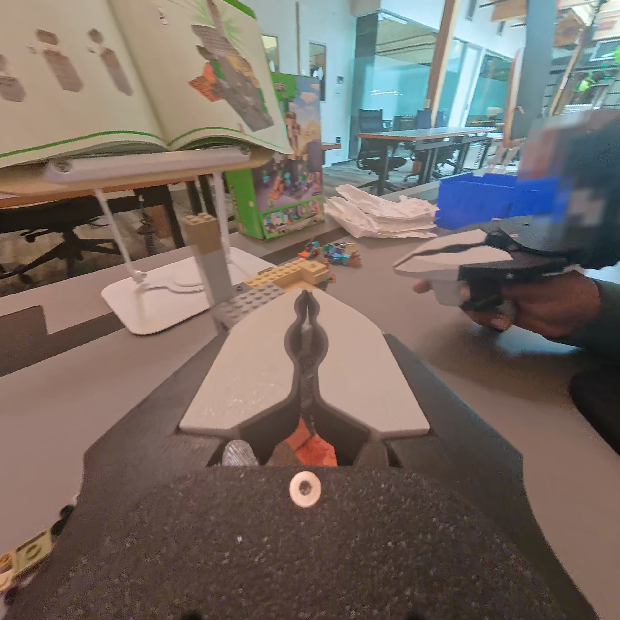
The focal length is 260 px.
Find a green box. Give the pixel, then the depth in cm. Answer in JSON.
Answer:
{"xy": [288, 188], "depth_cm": 52.9}

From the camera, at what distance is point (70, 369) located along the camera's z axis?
0.265 m

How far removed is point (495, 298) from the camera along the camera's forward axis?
0.802 ft

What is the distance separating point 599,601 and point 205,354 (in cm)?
23.5

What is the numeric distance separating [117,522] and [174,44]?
40.4 centimetres

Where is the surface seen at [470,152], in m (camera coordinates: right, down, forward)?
(3.006, -2.939, 4.866)

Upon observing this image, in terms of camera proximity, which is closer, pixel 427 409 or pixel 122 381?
pixel 427 409

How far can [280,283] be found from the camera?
8.69 inches

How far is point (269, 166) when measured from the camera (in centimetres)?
48.3

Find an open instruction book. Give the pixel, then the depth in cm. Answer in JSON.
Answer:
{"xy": [134, 84], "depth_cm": 26.0}

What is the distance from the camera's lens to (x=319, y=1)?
426.7 centimetres

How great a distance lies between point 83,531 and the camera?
0.151 ft

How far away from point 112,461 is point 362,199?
2.066 feet

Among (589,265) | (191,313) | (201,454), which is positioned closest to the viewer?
(201,454)

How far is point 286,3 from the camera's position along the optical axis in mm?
3956

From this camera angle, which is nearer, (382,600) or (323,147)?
(382,600)

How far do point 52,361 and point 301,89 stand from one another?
1.840ft

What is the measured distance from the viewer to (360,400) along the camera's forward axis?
0.071 meters

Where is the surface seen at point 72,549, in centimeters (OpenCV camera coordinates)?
(-4.0, 4.0, 4.4)
